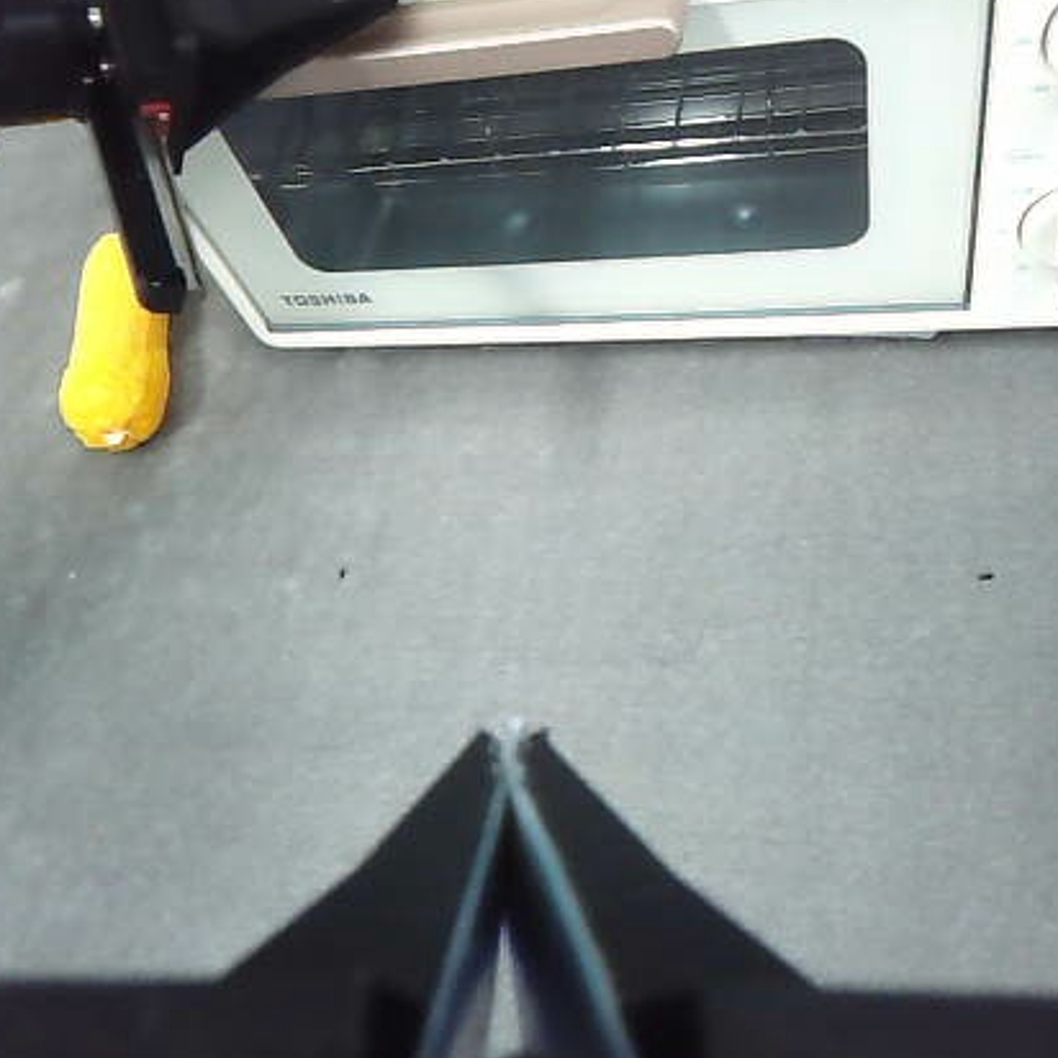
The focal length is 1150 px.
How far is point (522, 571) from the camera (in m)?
0.458
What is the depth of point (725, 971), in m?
0.081
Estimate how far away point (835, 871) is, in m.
0.373
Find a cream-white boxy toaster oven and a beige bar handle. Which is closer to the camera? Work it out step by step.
Cream-white boxy toaster oven: at (1007, 183), depth ≈ 37.0 cm
Beige bar handle: at (627, 16), depth ≈ 31.8 cm
Comparison: 31.8 < 37.0
Answer: beige bar handle
